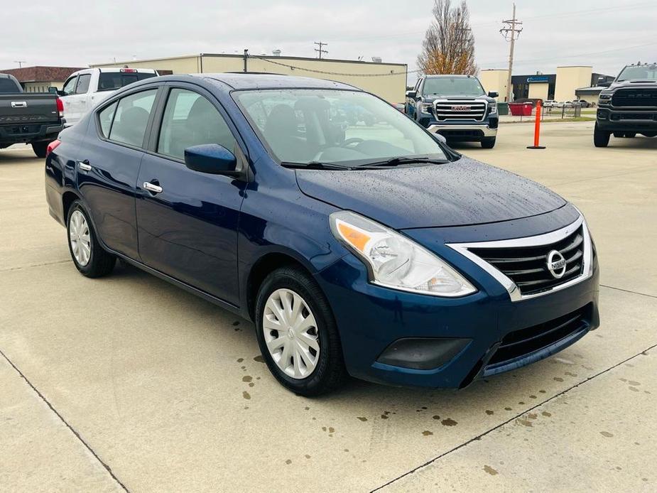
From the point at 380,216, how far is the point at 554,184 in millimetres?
7838

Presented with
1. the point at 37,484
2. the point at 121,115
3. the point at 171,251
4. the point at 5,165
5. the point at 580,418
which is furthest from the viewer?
the point at 5,165

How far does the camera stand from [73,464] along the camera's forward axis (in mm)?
2602

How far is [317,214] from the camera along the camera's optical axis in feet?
9.78

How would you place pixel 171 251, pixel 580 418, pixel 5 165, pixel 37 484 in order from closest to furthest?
pixel 37 484 < pixel 580 418 < pixel 171 251 < pixel 5 165

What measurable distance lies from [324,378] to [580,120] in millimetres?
35322

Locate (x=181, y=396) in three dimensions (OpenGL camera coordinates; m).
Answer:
(-0.73, -0.74, -3.17)

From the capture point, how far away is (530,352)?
2973 mm

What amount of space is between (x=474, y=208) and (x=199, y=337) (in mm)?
1885

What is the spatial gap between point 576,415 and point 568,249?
78 centimetres

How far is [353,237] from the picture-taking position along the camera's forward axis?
2832 millimetres

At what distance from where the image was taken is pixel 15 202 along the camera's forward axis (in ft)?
28.3

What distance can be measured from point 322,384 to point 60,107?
1218cm

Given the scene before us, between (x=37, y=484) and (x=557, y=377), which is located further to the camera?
(x=557, y=377)

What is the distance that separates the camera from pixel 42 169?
12.3 m

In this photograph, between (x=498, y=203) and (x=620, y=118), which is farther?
(x=620, y=118)

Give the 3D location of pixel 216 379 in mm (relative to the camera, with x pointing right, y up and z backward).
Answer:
(-584, -698, -3367)

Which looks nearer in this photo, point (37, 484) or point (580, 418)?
point (37, 484)

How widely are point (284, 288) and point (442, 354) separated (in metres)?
0.83

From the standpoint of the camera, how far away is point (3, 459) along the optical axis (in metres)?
2.63

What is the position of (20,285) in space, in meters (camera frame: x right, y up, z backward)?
(-2.35, -0.30, -4.91)

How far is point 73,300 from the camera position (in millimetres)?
4566

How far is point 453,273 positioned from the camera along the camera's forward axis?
8.91 feet
